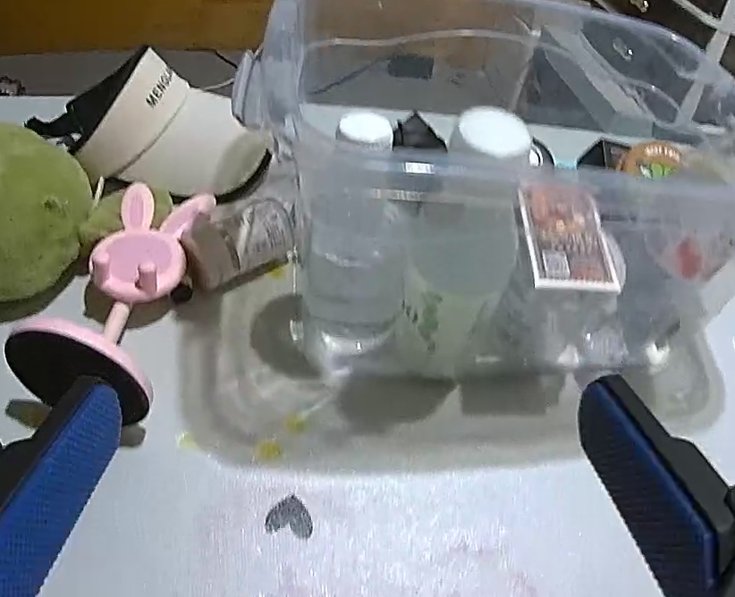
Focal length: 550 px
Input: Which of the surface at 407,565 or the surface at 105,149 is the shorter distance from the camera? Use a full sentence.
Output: Between the surface at 105,149 and the surface at 407,565, the nearer to the camera turns out to be the surface at 407,565.
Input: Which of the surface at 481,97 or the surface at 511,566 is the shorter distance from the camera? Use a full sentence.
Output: Between the surface at 511,566 and the surface at 481,97, the nearer to the camera turns out to be the surface at 511,566.
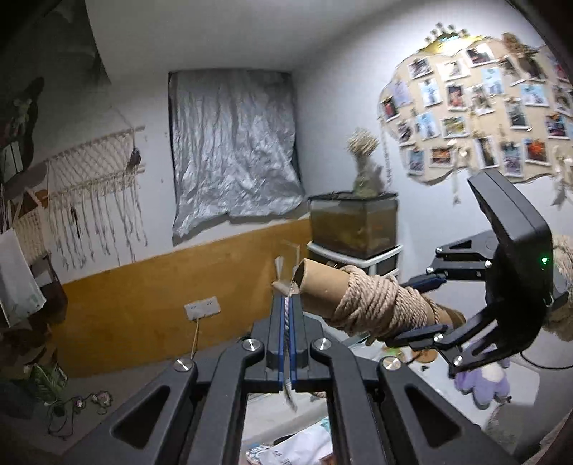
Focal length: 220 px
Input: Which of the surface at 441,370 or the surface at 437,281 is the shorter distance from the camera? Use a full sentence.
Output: Between the surface at 437,281 and the surface at 441,370, the nearer to the camera turns out to be the surface at 437,281.
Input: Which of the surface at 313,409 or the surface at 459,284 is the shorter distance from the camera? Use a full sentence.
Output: Between the surface at 459,284 and the surface at 313,409, the nearer to the camera turns out to be the surface at 313,409.
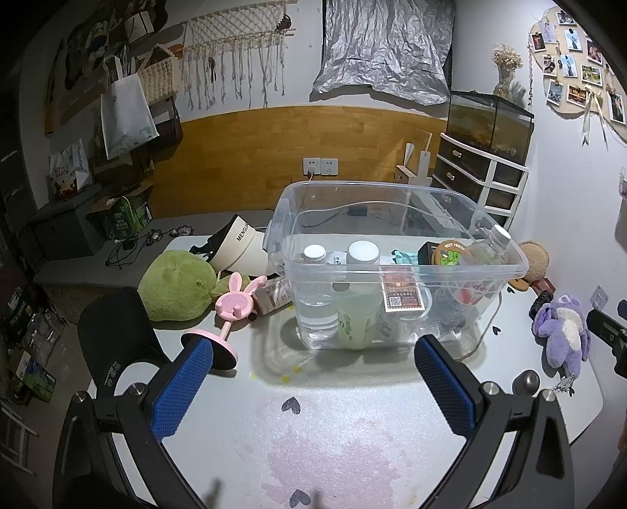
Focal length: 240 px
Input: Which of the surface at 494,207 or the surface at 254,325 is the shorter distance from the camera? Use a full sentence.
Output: Between the surface at 254,325 and the surface at 494,207, the nearer to the camera turns out to be the surface at 254,325.
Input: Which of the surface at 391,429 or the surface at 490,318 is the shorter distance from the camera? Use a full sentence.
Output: Between the surface at 490,318 and the surface at 391,429, the nearer to the camera turns out to be the surface at 391,429.
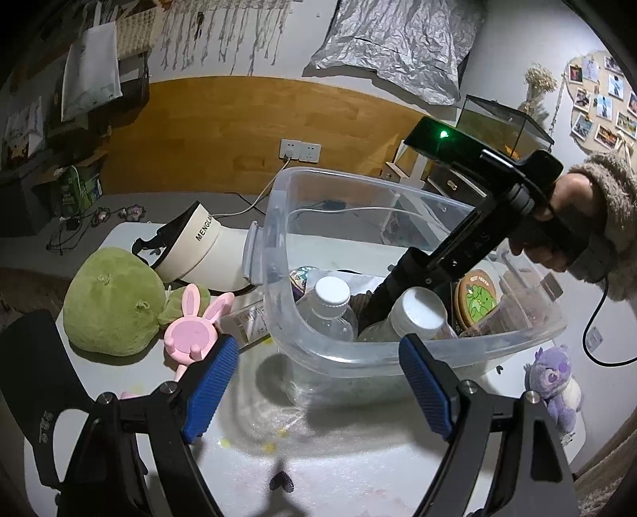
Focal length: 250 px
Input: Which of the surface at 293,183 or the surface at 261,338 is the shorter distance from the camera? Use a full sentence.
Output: Between the surface at 261,338 and the surface at 293,183, the nearer to the camera turns out to be the surface at 293,183.
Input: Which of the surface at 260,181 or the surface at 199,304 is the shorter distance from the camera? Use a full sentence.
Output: Between the surface at 199,304 and the surface at 260,181, the nearer to the camera turns out to be the surface at 199,304.
